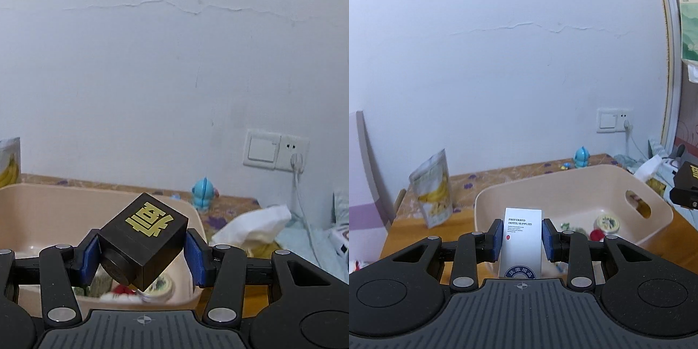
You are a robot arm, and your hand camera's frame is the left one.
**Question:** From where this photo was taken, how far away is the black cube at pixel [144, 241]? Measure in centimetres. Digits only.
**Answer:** 12.2

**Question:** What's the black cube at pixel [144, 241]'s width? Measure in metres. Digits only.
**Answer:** 0.046

